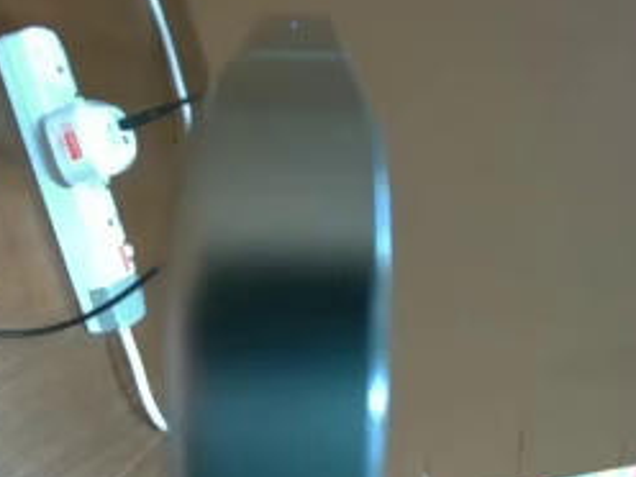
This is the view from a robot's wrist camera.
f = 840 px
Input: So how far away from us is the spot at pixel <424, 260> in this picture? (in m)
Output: 0.929
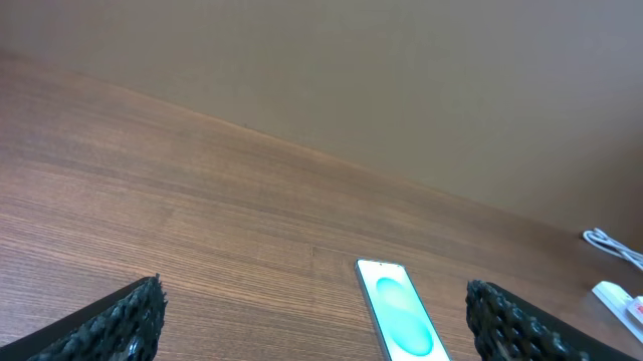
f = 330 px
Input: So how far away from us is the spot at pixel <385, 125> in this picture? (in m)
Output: 0.618
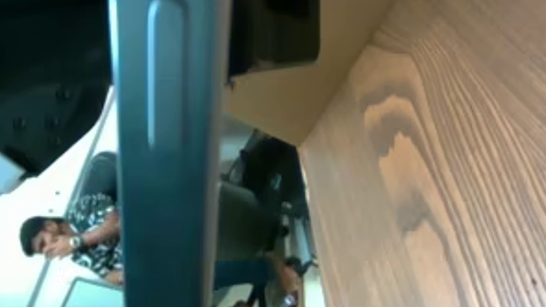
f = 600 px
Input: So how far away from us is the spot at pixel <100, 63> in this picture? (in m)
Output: 0.137
